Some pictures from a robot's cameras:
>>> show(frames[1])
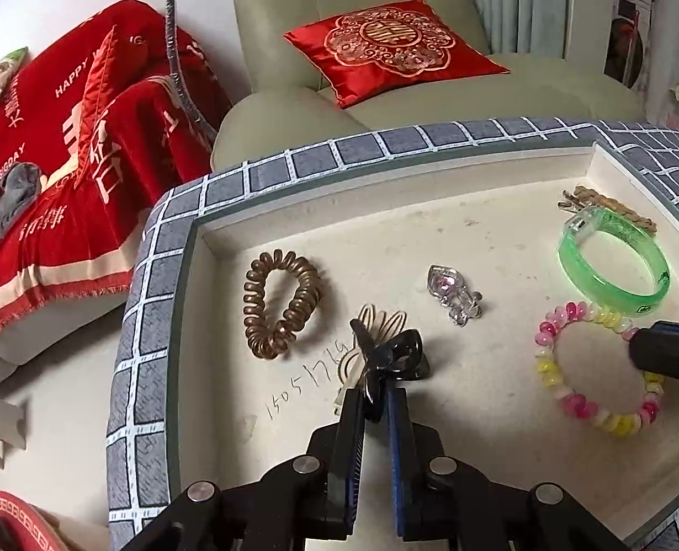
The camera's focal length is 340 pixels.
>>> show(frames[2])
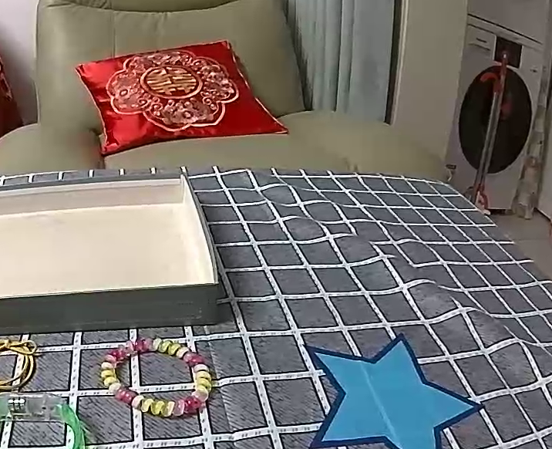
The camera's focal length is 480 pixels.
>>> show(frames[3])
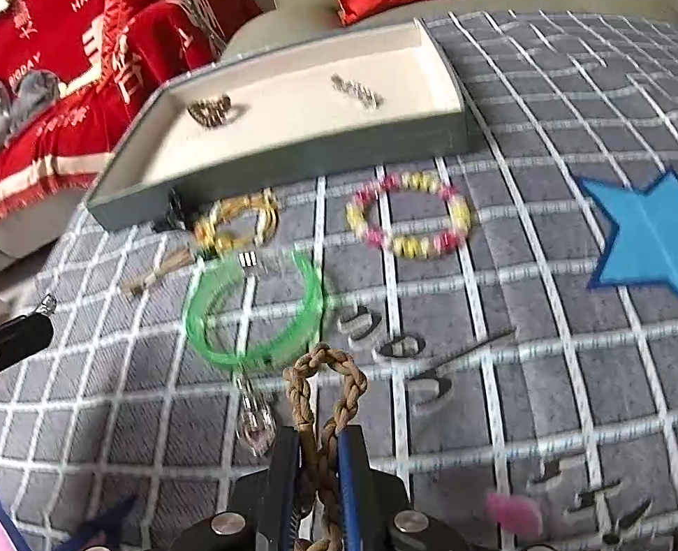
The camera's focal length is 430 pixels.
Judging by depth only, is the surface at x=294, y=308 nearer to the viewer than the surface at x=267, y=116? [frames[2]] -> yes
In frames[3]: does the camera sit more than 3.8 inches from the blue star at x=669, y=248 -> yes
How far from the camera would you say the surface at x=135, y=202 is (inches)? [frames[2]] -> 19.5 inches
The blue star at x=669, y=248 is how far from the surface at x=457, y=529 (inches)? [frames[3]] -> 7.3 inches
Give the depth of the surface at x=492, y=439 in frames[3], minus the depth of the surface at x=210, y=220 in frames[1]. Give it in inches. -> -1.5 inches
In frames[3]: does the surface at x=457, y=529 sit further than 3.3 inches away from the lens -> yes
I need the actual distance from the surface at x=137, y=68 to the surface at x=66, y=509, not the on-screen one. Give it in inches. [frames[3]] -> 37.4 inches
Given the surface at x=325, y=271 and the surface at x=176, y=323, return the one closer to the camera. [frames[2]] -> the surface at x=176, y=323
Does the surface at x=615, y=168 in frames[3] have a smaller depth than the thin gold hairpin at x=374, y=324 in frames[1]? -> no
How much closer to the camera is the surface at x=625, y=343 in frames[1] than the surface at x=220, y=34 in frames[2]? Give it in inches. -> 48.2 inches
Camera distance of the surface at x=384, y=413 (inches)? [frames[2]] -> 11.2 inches
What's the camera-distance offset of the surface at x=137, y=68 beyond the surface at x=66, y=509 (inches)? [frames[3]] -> 25.8 inches
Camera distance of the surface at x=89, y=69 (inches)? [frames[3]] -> 49.9 inches
